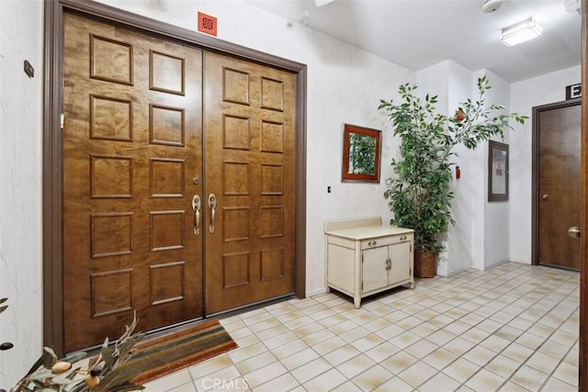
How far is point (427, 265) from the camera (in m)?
3.344
